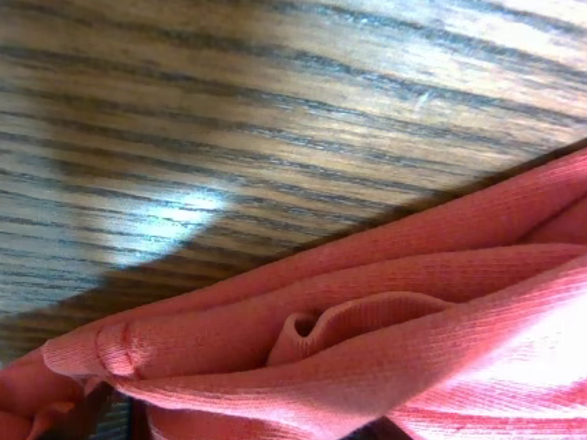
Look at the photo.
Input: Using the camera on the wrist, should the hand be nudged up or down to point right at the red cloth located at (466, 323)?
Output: Up.
